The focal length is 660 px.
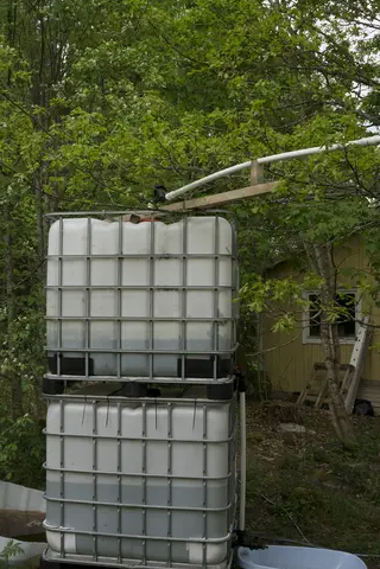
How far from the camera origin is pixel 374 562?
5.35 meters

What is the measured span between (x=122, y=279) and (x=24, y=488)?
8.68ft

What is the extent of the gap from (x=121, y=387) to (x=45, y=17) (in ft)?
15.3

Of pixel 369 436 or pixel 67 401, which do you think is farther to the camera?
pixel 369 436

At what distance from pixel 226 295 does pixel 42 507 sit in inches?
115

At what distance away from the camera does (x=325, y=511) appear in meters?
6.44

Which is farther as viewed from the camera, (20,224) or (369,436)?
(369,436)

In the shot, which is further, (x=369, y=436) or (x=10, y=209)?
(x=369, y=436)

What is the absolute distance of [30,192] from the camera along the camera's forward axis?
285 inches

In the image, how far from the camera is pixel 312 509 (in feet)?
21.0

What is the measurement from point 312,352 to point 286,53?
27.4ft

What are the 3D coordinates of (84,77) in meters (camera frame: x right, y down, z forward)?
(-1.25, -2.46, 7.84)

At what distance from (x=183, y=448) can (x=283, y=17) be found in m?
4.42

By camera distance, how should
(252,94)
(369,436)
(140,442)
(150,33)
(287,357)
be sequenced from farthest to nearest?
(287,357) > (369,436) > (150,33) > (252,94) > (140,442)

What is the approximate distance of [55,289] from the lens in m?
4.56

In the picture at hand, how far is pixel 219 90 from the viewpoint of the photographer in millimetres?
8125

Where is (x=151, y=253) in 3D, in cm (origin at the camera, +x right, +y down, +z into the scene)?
(-26, -21, 445)

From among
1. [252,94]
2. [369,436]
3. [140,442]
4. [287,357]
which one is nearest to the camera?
[140,442]

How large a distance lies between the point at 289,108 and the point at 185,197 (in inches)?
104

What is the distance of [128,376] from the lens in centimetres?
444

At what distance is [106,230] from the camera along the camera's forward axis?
14.8ft

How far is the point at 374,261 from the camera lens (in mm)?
6714

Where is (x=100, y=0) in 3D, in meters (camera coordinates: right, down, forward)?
(-1.08, -3.43, 7.97)
